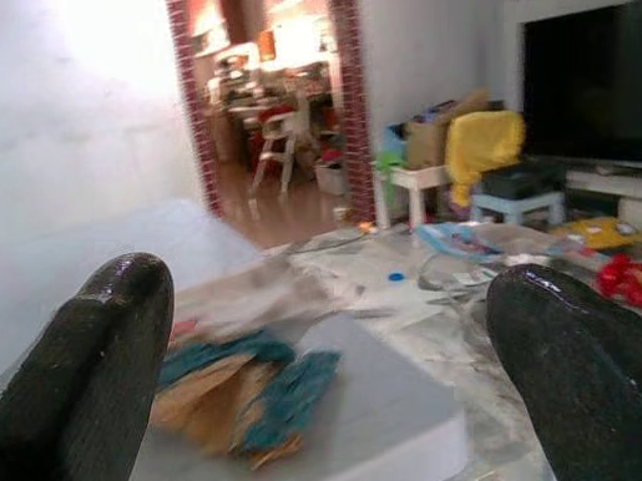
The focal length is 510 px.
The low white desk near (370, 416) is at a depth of 34 centimetres.
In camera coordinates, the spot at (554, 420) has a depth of 8 centimetres.
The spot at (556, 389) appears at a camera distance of 8 centimetres.
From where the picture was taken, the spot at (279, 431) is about 30 centimetres away.
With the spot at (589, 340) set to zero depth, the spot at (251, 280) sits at 48 centimetres.
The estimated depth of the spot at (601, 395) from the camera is 7 centimetres.
